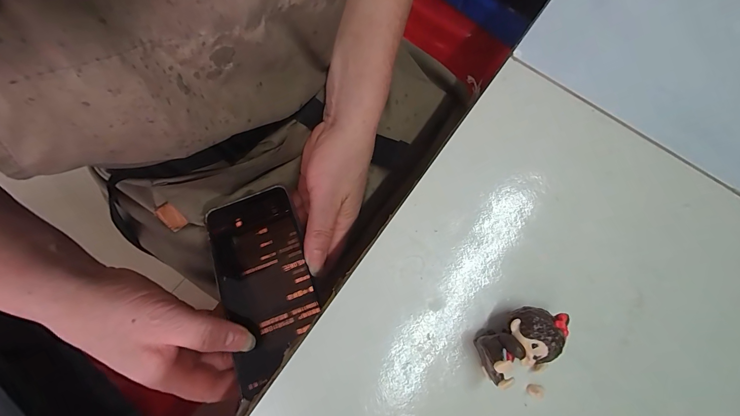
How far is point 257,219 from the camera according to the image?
0.272m

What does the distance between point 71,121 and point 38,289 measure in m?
0.125

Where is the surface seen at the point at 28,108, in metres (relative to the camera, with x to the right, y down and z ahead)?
(-0.139, -0.040, 0.129)

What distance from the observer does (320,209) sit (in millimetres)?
241

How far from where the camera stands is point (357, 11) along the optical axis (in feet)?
0.853

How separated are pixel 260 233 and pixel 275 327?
0.077 meters

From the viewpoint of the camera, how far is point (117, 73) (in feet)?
0.459

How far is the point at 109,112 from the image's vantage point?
0.147 meters

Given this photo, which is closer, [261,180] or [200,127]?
[200,127]

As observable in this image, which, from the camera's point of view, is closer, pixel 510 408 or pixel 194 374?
pixel 510 408

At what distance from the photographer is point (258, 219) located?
272 mm

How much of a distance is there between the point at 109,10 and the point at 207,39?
0.127 feet

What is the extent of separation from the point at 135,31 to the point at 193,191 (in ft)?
0.531

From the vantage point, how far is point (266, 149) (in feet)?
0.889

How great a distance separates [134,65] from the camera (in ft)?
0.473

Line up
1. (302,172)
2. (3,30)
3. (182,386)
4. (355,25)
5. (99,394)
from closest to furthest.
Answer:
(3,30), (182,386), (355,25), (302,172), (99,394)

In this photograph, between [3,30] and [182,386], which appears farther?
[182,386]

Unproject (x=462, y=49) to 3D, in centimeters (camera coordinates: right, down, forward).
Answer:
(17.8, -30.6, 61.2)

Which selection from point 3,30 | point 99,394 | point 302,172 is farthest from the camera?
point 99,394

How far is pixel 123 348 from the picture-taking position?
20.0cm

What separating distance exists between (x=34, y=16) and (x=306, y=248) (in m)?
0.185

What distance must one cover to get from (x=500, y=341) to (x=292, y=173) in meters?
0.216

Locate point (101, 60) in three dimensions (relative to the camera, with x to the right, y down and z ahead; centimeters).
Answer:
(-11.3, -6.2, 13.4)
